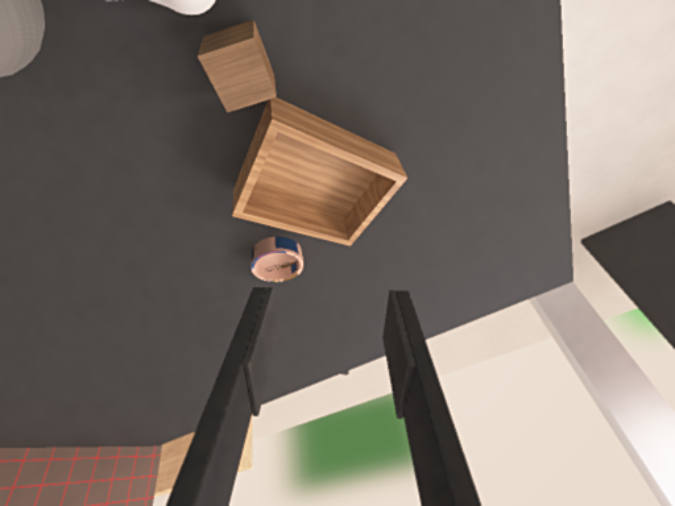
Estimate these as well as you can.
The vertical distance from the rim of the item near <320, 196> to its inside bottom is 27 mm.
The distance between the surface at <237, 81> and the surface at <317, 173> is 95 mm.
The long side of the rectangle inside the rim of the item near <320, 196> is 96 mm.
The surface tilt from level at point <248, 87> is 0 degrees.
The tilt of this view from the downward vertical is 52 degrees.
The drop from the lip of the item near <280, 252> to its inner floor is 14 mm.
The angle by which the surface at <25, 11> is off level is 81 degrees.
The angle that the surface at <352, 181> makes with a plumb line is 90 degrees.
